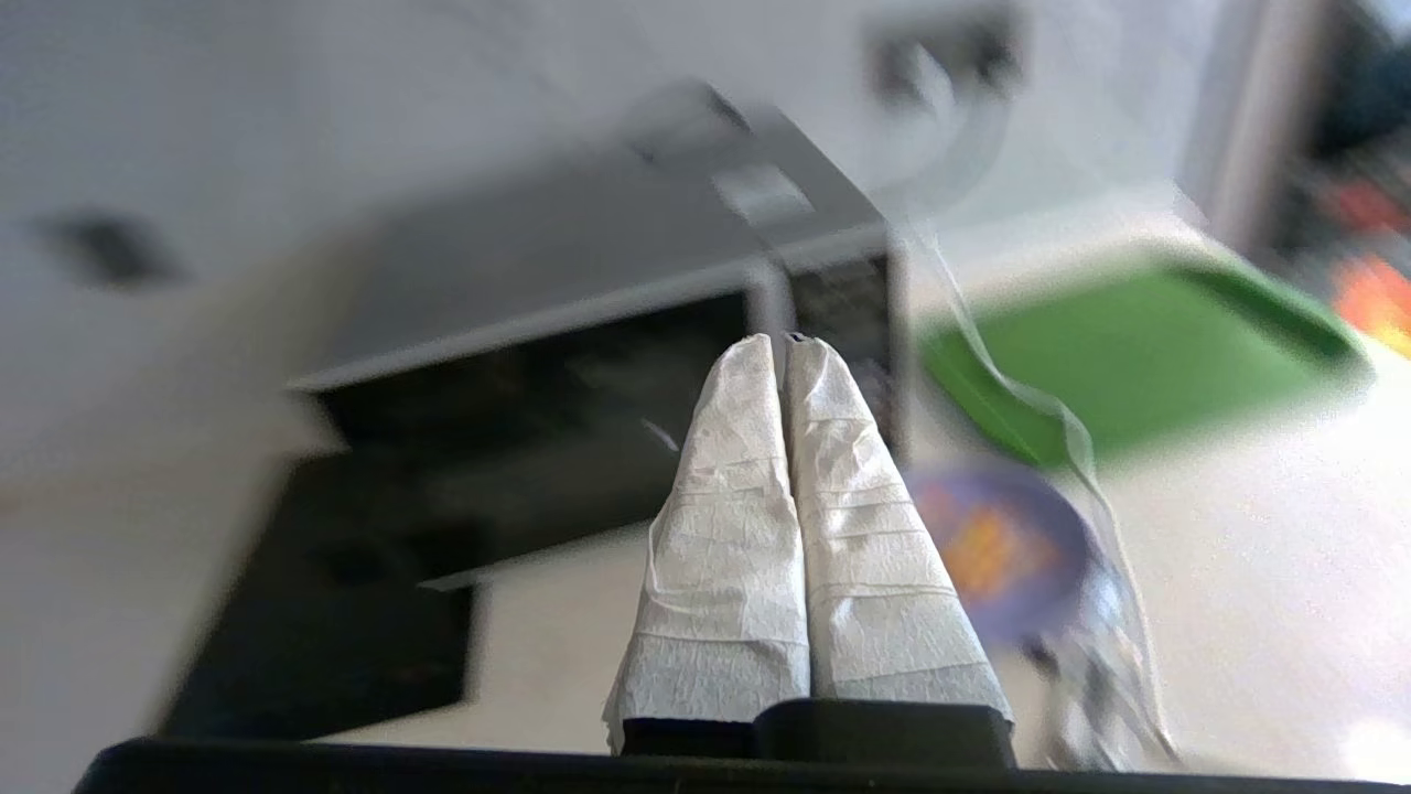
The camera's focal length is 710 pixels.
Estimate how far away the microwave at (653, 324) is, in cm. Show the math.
Actual size ≈ 45.5 cm
Edges: (329, 420), (890, 255)
Size in the image = sqrt((890 - 329)^2 + (420 - 255)^2) = 585 px
Depth = focal length * actual size / size in the image = 710 * 45.5 / 585 = 55.2 cm
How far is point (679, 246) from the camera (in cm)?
56.6
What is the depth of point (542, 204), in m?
0.683
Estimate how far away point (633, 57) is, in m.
0.788
